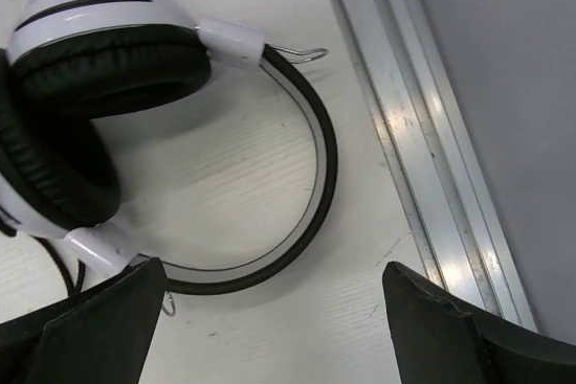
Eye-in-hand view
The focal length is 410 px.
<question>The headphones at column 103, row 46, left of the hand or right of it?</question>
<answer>Left</answer>
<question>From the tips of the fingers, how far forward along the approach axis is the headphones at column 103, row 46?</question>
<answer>9.1 cm</answer>
